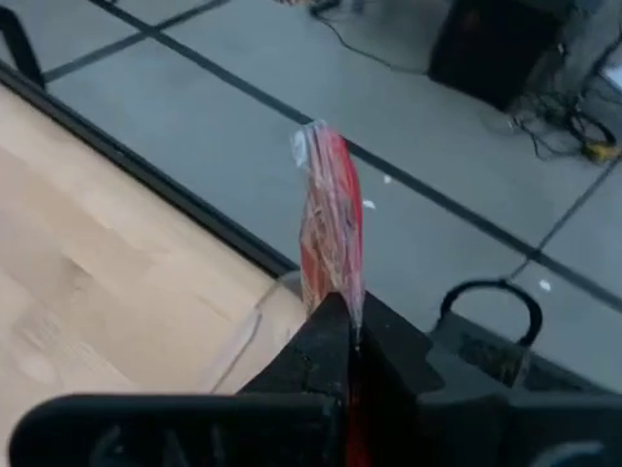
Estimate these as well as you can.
Q1. From the camera's point of view, which is nearer: the spot at pixel (121, 23) or the spot at pixel (197, 413)?
A1. The spot at pixel (197, 413)

Q2. Do you think the spot at pixel (612, 309) or the spot at pixel (434, 151) is closer to the camera?
A2. The spot at pixel (612, 309)

Q3. Answer this for the image: the spot at pixel (328, 203) closer to the camera than the spot at pixel (426, 203)? Write 1 for yes and 0 for no.
A3. 1

Q4. depth from camera for the spot at pixel (376, 31)
A4. Around 2.42 m

Q5. Measure the spot at pixel (434, 151) to the spot at pixel (376, 31), straight line.
A5. Around 0.97 m

